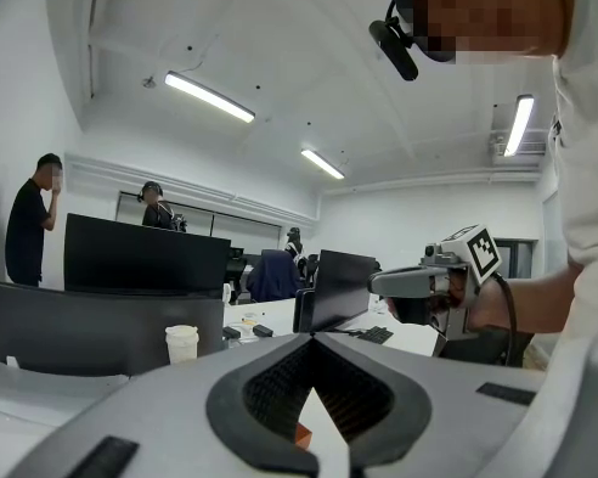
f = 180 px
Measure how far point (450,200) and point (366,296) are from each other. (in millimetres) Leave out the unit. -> 3339
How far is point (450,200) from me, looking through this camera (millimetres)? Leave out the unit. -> 2937
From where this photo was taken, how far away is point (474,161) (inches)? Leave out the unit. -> 100.5
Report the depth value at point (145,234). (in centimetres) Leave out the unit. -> 54.7
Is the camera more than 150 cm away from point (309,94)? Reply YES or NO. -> YES
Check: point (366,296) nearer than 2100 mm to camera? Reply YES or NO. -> YES
